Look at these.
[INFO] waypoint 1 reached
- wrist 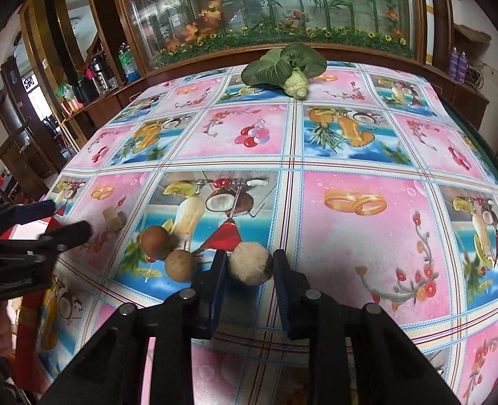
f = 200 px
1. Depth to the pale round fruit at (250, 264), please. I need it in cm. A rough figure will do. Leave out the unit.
11
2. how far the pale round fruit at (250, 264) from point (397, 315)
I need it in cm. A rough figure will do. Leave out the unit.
10
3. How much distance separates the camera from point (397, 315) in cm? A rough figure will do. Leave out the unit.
9
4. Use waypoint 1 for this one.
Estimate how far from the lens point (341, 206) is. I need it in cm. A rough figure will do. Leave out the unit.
15
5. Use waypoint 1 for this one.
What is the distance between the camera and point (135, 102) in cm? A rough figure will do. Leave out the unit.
44
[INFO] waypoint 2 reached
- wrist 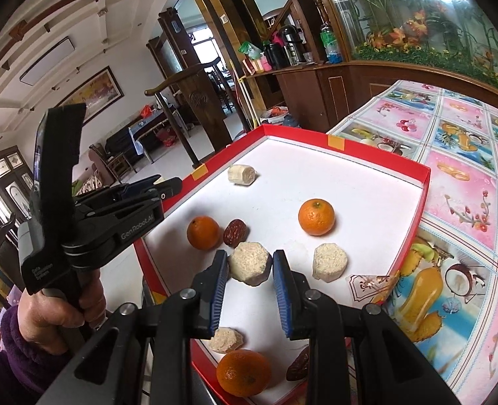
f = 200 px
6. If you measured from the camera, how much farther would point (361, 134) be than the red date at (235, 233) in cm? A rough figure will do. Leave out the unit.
8
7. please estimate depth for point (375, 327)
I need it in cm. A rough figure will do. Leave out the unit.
5
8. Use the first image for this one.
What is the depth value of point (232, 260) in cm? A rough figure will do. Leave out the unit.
11
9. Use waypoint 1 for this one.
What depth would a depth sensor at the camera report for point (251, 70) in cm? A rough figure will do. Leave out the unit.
29
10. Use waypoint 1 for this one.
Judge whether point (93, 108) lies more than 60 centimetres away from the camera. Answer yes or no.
yes
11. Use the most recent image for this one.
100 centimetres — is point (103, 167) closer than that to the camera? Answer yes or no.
no
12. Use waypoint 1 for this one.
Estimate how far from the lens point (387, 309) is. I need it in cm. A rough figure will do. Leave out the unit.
9
